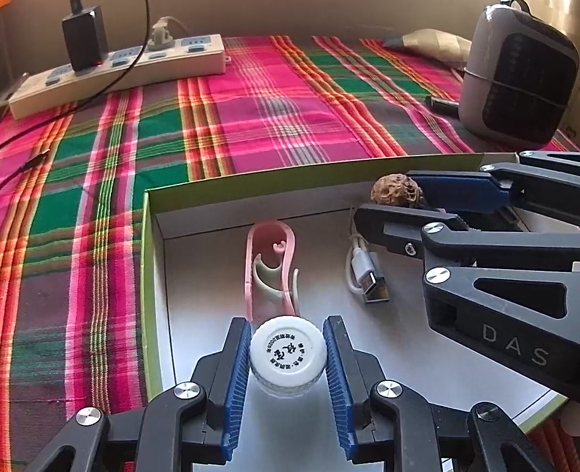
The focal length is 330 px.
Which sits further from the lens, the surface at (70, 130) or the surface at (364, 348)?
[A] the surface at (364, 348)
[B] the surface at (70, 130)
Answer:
B
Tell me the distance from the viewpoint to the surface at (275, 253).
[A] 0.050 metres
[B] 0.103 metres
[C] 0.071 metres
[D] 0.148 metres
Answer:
D
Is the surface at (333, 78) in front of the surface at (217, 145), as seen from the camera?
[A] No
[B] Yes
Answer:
A
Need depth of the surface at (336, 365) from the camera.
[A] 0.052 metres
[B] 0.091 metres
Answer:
B
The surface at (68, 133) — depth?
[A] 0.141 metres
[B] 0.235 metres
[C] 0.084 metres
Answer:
B
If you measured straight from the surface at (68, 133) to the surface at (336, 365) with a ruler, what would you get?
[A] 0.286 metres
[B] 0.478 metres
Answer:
A
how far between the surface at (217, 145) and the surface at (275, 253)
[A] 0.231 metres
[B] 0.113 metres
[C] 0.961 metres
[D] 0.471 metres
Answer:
B
